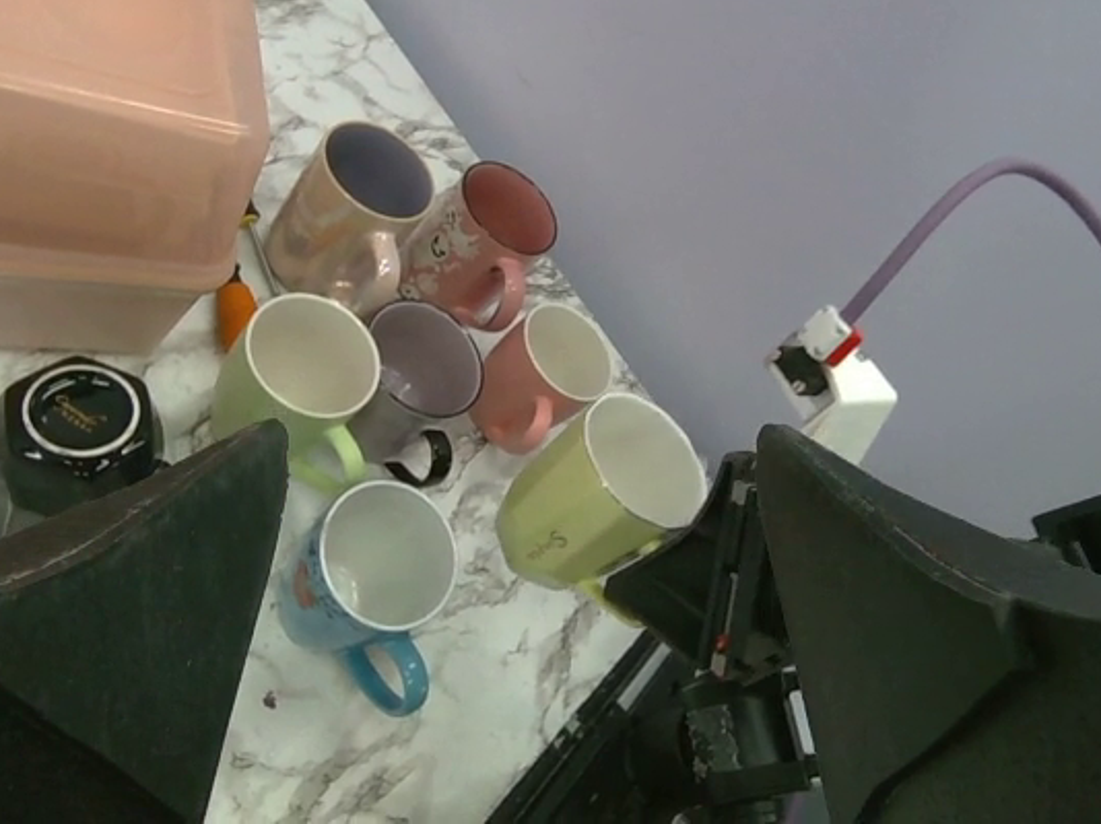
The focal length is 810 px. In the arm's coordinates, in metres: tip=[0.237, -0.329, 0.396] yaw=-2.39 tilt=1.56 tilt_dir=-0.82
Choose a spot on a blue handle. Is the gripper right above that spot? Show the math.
Blue handle: pixel (396, 647)
Going straight down, the gripper lands at: (84, 782)
Offset right in the image ≈ 0.115 m
Offset up in the image ≈ 0.064 m
Image right, in the arm's axes = (cos(yaw), sin(yaw)) = (cos(-2.39), sin(-2.39)) = (-0.731, -0.683)
Image up, in the arm's axes = (-sin(yaw), cos(yaw)) = (0.683, -0.731)
Move = offset right × image right + offset up × image up = 0.115 × (-0.731, -0.683) + 0.064 × (0.683, -0.731) = (-0.040, -0.125) m
New position = tip + move = (0.237, -0.329) + (-0.040, -0.125) = (0.197, -0.454) m
Length of the move = √((-0.040)² + (-0.125)²) = 0.131 m
Lined up (within 0.02 m)? 0.131 ≥ 0.02, so no
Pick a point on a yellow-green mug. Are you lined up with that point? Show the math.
Yellow-green mug: pixel (584, 509)
Going straight down, the gripper lands at: (84, 782)
Offset right in the image ≈ 0.157 m
Offset up in the image ≈ 0.112 m
Image right, in the arm's axes = (cos(yaw), sin(yaw)) = (cos(-2.39), sin(-2.39)) = (-0.731, -0.683)
Image up, in the arm's axes = (-sin(yaw), cos(yaw)) = (0.683, -0.731)
Move = offset right × image right + offset up × image up = 0.157 × (-0.731, -0.683) + 0.112 × (0.683, -0.731) = (-0.038, -0.189) m
New position = tip + move = (0.237, -0.329) + (-0.038, -0.189) = (0.199, -0.518) m
Length of the move = √((-0.038)² + (-0.189)²) = 0.193 m
Lined up (within 0.02 m)? 0.193 ≥ 0.02, so no
